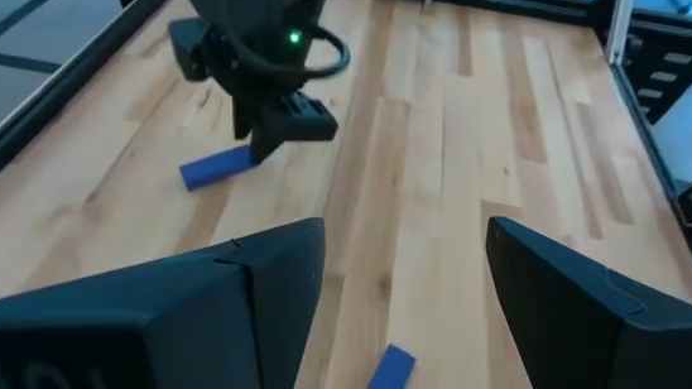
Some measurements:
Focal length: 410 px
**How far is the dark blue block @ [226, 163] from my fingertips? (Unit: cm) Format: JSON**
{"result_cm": 35.7}

